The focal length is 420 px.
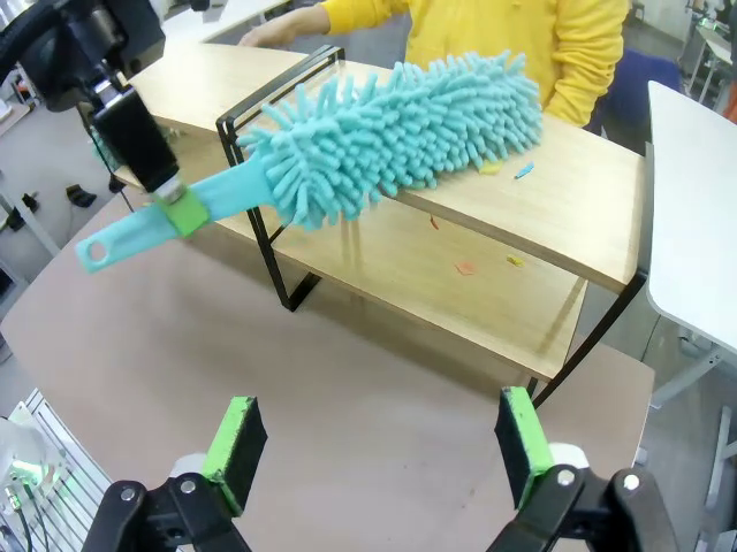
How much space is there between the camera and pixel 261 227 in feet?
1.691

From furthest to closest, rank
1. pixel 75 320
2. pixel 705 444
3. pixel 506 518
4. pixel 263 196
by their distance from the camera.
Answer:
pixel 705 444 → pixel 75 320 → pixel 506 518 → pixel 263 196

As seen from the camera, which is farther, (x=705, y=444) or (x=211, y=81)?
(x=705, y=444)

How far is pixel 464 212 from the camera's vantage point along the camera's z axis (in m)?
0.318

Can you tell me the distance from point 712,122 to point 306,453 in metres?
1.595

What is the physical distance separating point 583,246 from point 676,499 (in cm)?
128.4

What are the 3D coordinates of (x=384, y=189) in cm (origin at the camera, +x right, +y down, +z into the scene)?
(1.2, -7.6, 32.7)

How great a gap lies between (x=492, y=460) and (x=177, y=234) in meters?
0.483

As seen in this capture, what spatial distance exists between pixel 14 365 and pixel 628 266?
2128mm

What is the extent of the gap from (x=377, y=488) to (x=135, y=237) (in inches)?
17.12

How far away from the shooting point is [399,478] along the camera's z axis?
0.514m

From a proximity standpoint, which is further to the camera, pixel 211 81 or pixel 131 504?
pixel 211 81

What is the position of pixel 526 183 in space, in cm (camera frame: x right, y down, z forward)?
(13.7, -8.8, 33.7)

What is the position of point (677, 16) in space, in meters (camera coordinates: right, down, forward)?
(3.606, -3.132, 3.114)

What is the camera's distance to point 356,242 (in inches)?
21.34

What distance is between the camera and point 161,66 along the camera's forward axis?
0.541 meters

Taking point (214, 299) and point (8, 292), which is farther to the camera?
point (8, 292)

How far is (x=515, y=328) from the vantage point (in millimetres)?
456

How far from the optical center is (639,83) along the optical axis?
149.2 centimetres

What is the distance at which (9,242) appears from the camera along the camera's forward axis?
1.977 meters

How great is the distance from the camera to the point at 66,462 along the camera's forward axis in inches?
25.25

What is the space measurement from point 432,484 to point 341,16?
2.729 ft

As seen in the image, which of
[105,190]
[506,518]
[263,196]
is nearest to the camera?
[263,196]
